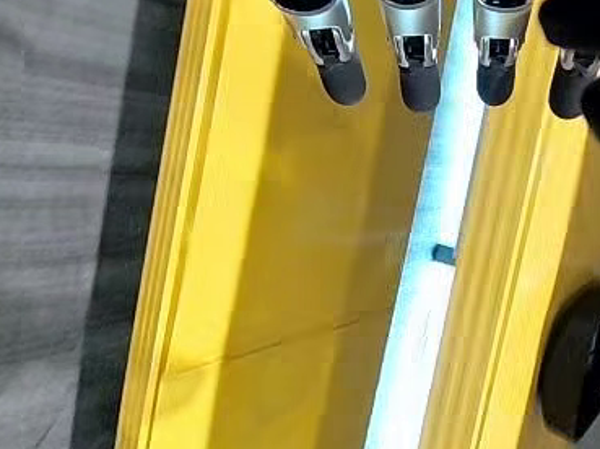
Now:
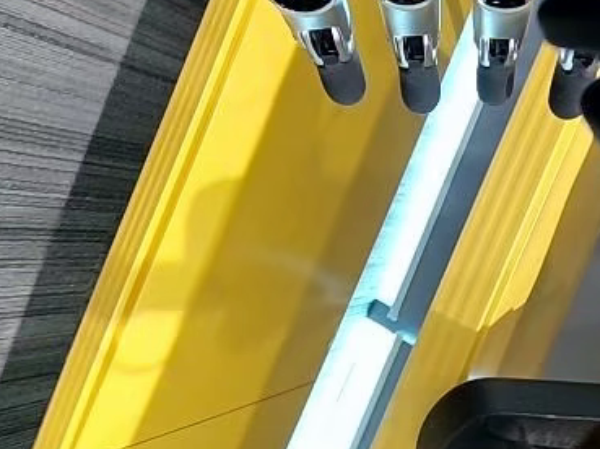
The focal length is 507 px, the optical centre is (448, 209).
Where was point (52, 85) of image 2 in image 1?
[77, 15]
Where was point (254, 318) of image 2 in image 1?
[326, 241]
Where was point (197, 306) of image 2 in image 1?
[263, 222]
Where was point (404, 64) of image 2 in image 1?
on the gripper
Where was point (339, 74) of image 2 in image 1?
on the gripper
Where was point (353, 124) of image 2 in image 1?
hidden
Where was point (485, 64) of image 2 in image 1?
on the gripper
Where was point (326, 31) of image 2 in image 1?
on the gripper
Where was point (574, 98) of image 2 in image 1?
on the gripper
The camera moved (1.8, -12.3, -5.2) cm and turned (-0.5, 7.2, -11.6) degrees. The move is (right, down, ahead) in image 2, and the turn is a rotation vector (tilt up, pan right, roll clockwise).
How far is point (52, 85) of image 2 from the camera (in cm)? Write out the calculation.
In image 1: (77, 15)
Lens distortion: small
With the camera's turn undone = (77, 15) rotated by (0.5, -7.2, 11.6) degrees = (22, -96)
Parallax in y = -96 - 85 = -181 px
Pixels from centre = -96 - 209 = -305 px
Depth = (focal length * move down - pixels from centre * move ahead) / parallax = (507 * (-12.3) - (-305) * (-5.2)) / (-181) = (-6236.1 - 1586) / (-181) = -7822.1 / (-181) = 43.2 cm
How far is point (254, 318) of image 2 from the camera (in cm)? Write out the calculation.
In image 1: (326, 241)
Lens distortion: small
With the camera's turn undone = (326, 241) rotated by (0.5, -7.2, 11.6) degrees = (253, 205)
Parallax in y = 205 - 318 = -113 px
Pixels from centre = 205 - 209 = -4 px
Depth = (focal length * move down - pixels from centre * move ahead) / parallax = (507 * (-12.3) - (-4) * (-5.2)) / (-113) = (-6236.1 - 20.8) / (-113) = -6256.9 / (-113) = 55.4 cm
